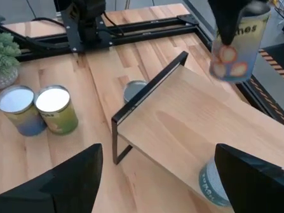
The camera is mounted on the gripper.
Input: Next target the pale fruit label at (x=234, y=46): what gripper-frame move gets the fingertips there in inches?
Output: right 4.6 in, then up 1.8 in, then forward 8.0 in
